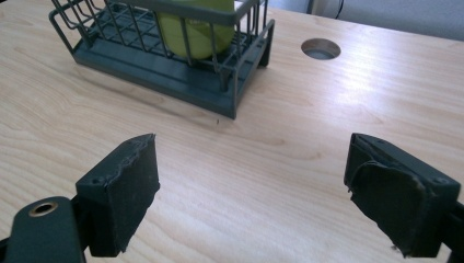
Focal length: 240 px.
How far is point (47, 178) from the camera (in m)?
0.20
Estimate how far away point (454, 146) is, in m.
0.21
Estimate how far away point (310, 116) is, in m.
0.24
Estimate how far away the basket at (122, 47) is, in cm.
29.9
